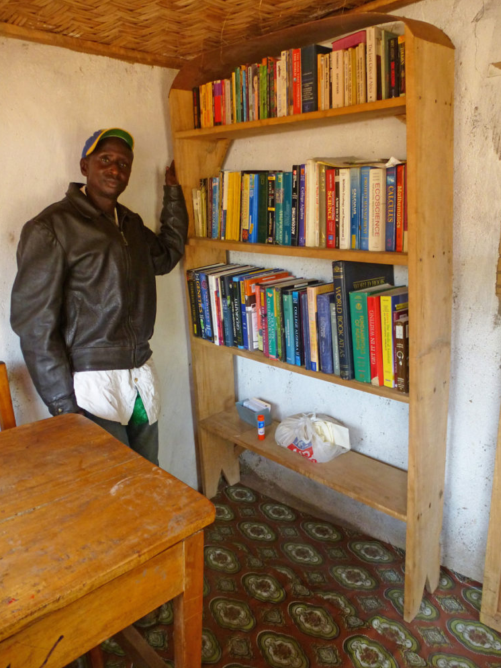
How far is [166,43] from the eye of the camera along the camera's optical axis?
6.90ft

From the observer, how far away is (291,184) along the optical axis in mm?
1916

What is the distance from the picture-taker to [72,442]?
1432mm

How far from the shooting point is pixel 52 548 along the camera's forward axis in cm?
101

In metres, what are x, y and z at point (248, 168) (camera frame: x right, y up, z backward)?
(-0.01, 0.75, -2.39)

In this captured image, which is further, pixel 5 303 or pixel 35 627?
pixel 5 303

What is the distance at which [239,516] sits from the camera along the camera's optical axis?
2.50 metres

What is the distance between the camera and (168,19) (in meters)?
1.81

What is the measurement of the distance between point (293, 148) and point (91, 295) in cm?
104

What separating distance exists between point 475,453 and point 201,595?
1.19m

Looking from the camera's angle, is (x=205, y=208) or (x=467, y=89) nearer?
(x=467, y=89)

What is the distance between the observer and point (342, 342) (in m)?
1.85

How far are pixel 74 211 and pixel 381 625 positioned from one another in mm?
1805

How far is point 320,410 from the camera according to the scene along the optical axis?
2.41 meters

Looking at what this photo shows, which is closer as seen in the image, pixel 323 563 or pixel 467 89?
pixel 467 89

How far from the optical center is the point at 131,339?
78.9 inches

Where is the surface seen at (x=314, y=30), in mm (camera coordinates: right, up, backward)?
(223, 1057, -1833)

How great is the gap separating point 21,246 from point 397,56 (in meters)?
1.35

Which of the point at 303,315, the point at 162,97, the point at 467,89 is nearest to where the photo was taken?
the point at 467,89

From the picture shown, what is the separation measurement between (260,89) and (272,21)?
231 millimetres

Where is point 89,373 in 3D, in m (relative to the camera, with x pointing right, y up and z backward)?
(-0.58, -0.15, -1.91)

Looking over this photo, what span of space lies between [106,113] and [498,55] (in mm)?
1492

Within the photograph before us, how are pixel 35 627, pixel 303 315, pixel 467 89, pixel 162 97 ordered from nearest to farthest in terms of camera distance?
pixel 35 627
pixel 467 89
pixel 303 315
pixel 162 97
